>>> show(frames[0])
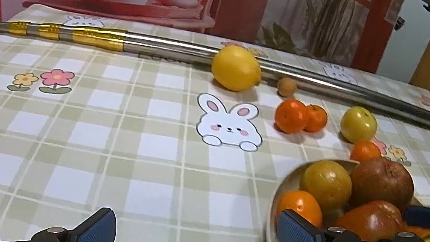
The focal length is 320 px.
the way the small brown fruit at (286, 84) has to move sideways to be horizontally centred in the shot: left.
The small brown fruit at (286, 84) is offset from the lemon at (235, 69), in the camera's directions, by 7 centimeters to the right, 1 centimeter down and 3 centimeters forward.
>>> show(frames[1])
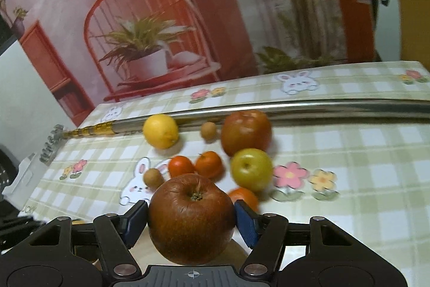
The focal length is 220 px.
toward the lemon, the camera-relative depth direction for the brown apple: farther
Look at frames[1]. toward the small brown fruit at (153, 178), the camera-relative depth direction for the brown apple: farther
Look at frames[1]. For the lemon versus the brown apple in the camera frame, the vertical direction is up.
